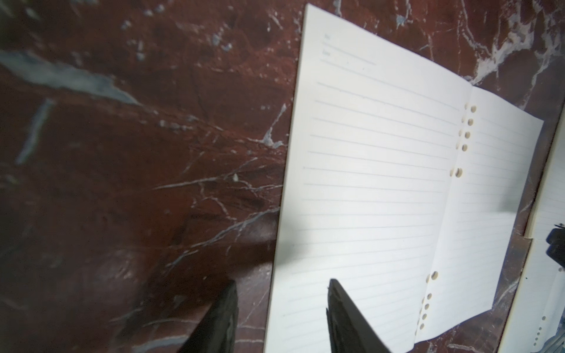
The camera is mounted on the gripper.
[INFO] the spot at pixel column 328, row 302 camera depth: 4 inches
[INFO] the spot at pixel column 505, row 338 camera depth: 11 inches
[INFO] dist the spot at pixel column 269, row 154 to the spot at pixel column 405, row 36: 4 inches
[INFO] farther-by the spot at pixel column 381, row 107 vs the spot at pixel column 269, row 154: 1 inch
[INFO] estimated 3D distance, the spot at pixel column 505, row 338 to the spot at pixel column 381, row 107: 16 inches
